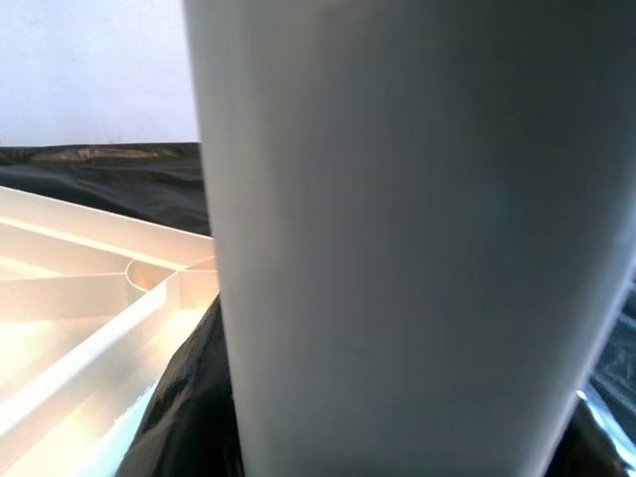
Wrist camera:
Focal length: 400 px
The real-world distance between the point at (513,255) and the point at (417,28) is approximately 1.1 inches.
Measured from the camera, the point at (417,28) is 1.6 inches away.
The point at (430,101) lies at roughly 1.7 inches from the camera.
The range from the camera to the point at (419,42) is 1.6 inches.
